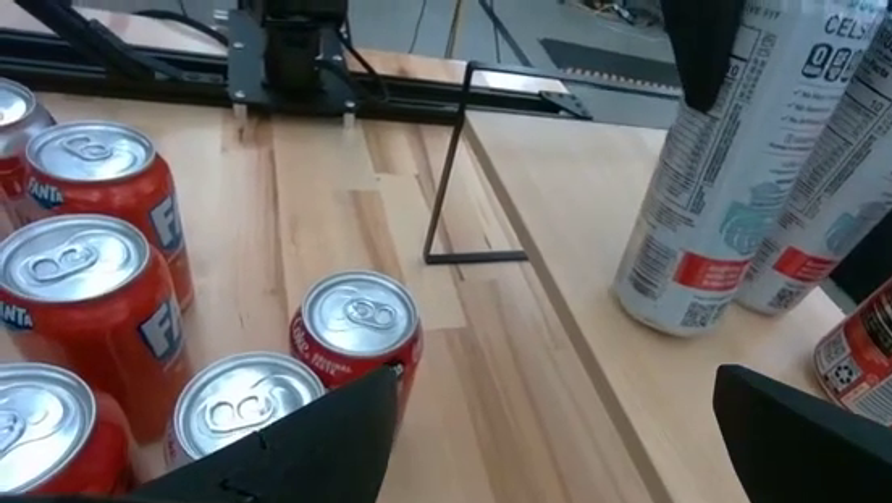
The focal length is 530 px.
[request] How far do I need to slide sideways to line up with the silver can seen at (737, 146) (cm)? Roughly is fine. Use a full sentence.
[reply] The lateral offset of the silver can seen at (737, 146) from the gripper fingertips is 7 centimetres right.
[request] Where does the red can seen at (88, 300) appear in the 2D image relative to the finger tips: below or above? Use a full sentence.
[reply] The red can seen at (88, 300) appears above the finger tips in the 2D image.
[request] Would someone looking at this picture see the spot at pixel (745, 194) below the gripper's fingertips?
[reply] No.
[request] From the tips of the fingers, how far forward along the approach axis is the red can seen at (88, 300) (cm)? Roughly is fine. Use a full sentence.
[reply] The forward offset of the red can seen at (88, 300) from the gripper's fingertips along the approach axis is 11 centimetres.
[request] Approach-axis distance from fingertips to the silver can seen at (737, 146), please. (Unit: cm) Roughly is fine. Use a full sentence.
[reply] The axial distance from the jaws to the silver can seen at (737, 146) is 11 centimetres.
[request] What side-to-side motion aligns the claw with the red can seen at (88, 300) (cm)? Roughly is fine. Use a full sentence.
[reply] The TCP must translate sideways to align with the red can seen at (88, 300), by 19 centimetres left.
